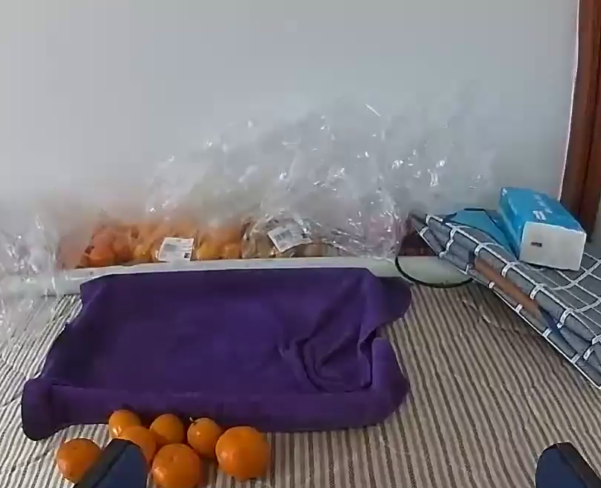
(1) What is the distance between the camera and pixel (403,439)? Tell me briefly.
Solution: The z-distance from the camera to pixel (403,439) is 14.4in.
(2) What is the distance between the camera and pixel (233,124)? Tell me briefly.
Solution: The z-distance from the camera to pixel (233,124) is 25.6in.
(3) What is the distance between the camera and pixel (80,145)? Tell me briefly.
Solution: The z-distance from the camera to pixel (80,145) is 25.4in.
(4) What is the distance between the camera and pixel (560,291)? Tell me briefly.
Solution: The z-distance from the camera to pixel (560,291) is 19.4in.
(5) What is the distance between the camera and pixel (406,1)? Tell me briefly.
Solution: The z-distance from the camera to pixel (406,1) is 23.0in.
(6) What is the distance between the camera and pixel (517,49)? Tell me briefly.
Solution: The z-distance from the camera to pixel (517,49) is 24.5in.
